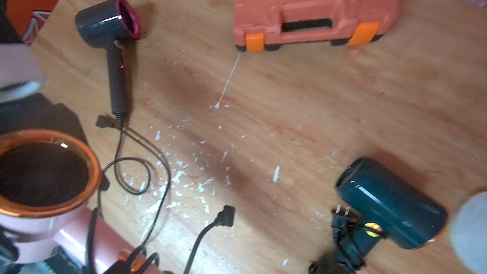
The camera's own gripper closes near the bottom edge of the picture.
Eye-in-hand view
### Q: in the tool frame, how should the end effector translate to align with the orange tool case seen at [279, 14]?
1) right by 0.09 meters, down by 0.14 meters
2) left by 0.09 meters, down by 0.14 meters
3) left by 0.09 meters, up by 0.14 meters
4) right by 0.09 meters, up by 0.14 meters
4

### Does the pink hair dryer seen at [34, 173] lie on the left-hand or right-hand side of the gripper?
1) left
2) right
1

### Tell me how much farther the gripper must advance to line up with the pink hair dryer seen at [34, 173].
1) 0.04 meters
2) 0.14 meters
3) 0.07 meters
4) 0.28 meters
3

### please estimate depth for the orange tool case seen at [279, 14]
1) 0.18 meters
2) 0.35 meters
2

